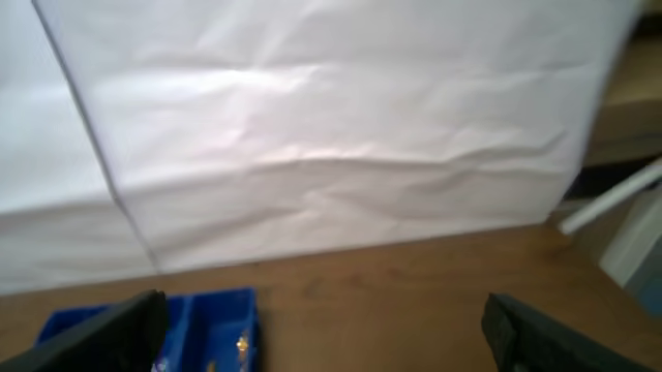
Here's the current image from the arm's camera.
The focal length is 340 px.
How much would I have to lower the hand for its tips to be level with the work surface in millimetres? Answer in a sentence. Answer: To bring its tips level with the work surface, the hand must descend 416mm.
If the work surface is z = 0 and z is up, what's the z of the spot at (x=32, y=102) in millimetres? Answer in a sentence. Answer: Measured up from the work surface, the spot at (x=32, y=102) is at 349mm.
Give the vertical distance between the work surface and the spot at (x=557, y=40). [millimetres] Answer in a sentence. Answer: The spot at (x=557, y=40) is 380mm above the work surface.
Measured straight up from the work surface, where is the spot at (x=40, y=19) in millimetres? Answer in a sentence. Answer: The spot at (x=40, y=19) is 444mm above the work surface.
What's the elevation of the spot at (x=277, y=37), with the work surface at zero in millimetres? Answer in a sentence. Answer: The spot at (x=277, y=37) is 406mm above the work surface.
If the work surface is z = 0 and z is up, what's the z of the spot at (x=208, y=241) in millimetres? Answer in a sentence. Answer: The spot at (x=208, y=241) is 81mm above the work surface.
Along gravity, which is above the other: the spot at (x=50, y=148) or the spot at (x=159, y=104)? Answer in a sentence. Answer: Of the spot at (x=50, y=148) and the spot at (x=159, y=104), the spot at (x=159, y=104) is higher.
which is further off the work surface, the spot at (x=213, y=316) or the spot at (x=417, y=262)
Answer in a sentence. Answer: The one that's higher is the spot at (x=213, y=316).
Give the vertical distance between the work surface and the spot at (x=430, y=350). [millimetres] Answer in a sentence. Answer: Measured up from the work surface, the spot at (x=430, y=350) is at 0mm.
